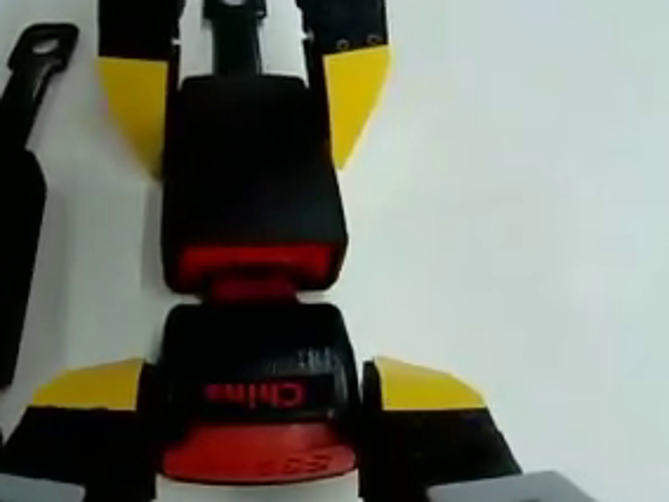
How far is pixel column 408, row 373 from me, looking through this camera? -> 4.4 in
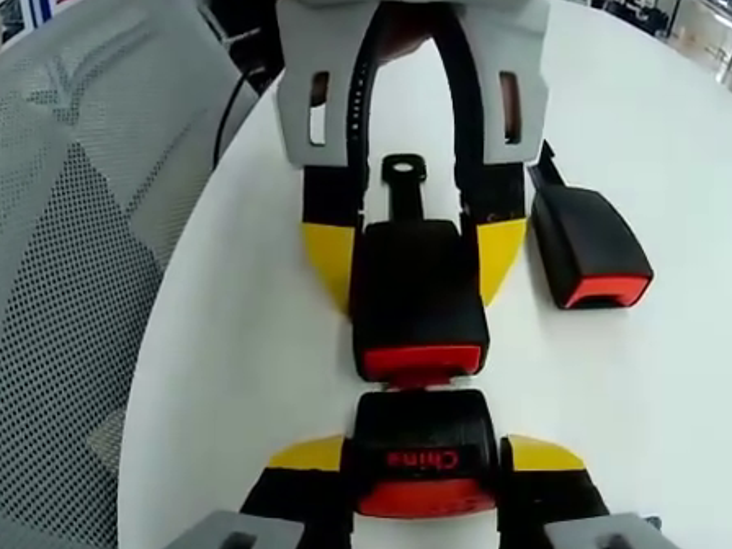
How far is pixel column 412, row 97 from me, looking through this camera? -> 12.9 in
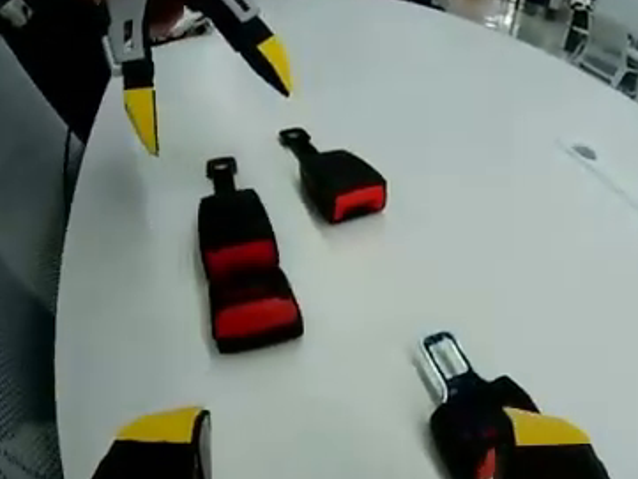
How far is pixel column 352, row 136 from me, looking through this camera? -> 16.3 in
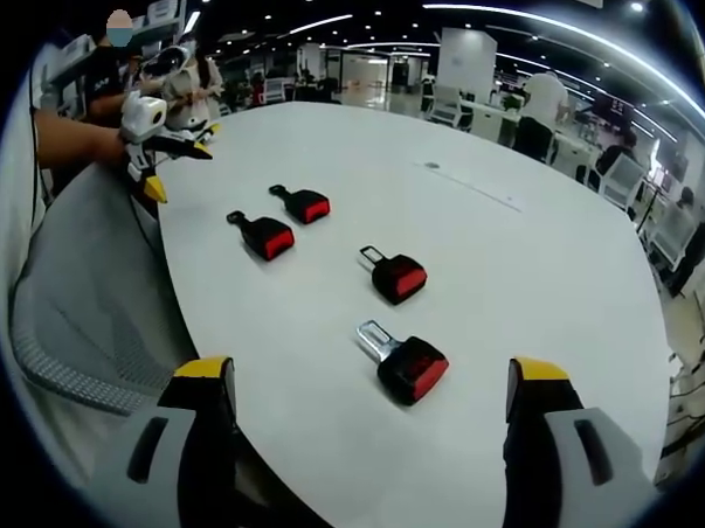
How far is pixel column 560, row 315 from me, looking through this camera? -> 10.1 in
